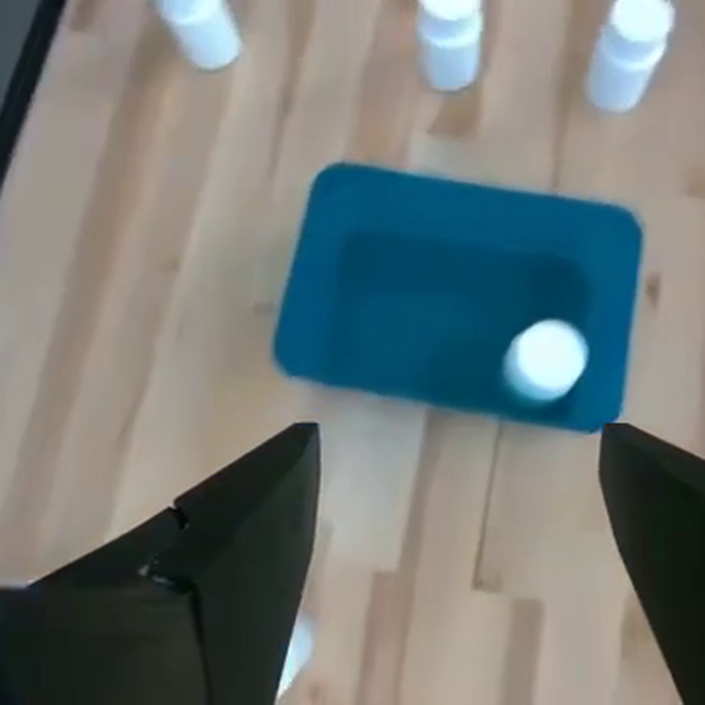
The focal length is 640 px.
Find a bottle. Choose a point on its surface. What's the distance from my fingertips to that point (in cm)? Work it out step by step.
Where the fingertips would meet: pixel (476, 456), depth ≈ 10.9 cm
Bottle: pixel (627, 55), depth ≈ 38.1 cm
Forward = object depth − fingertip depth = 38.1 − 10.9 = 27.2 cm
Right of the fingertips ≈ 11.7 cm
Down from the fingertips ≈ -19.4 cm
Straight-line distance = √(forward² + right² + down²) = √(27.2² + 11.7² + (-19.4)²) = 35.4 cm
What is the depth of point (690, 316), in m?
0.402
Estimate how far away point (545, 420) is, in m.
0.342
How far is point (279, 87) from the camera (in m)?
0.450
